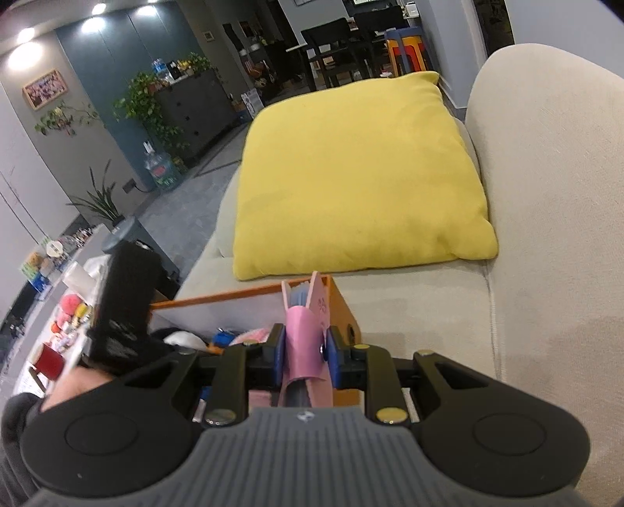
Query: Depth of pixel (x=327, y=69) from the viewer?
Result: 100.6 inches
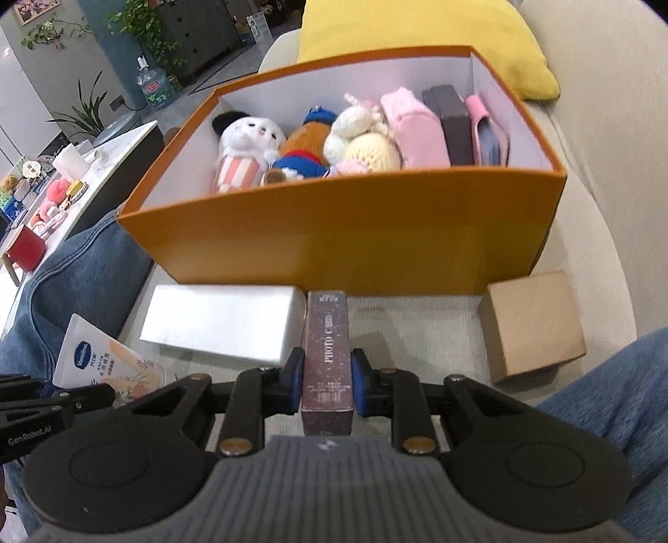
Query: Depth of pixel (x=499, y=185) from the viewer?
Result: 5.1 inches
